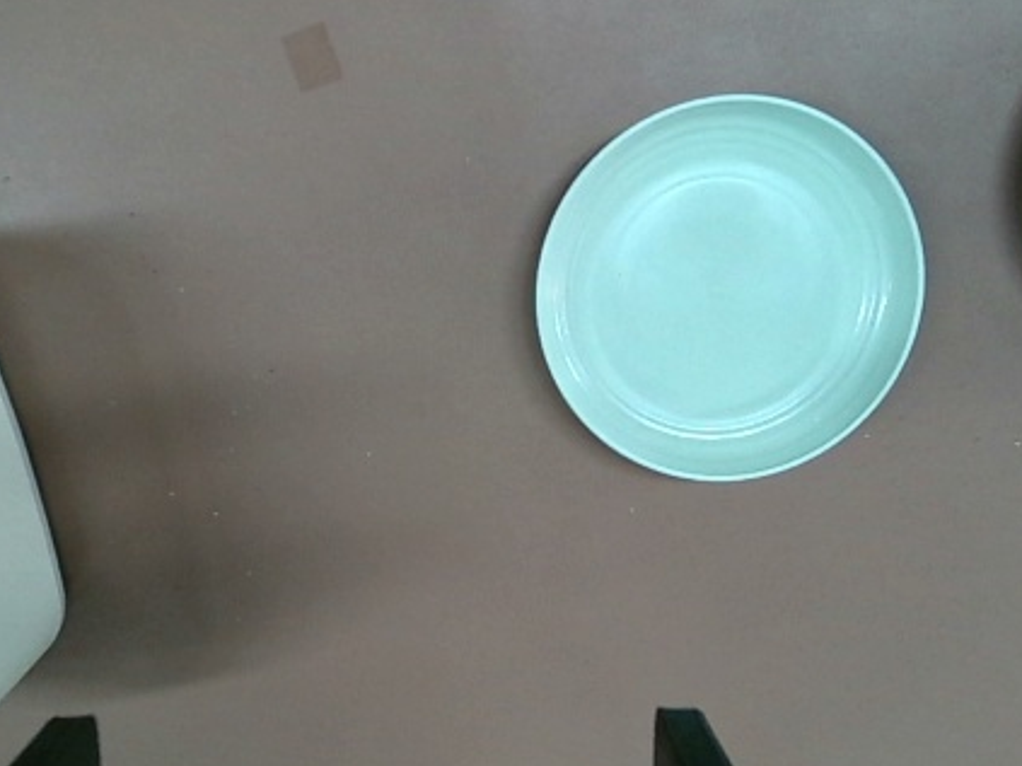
Q: If you covered the right half of this photo with your hand, would most of the green plate at (x=730, y=286) still be visible? Format: JSON
A: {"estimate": "no"}
Q: On which side should I place a label so it sits over the green plate at (x=730, y=286), left or right? Format: JSON
A: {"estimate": "right"}
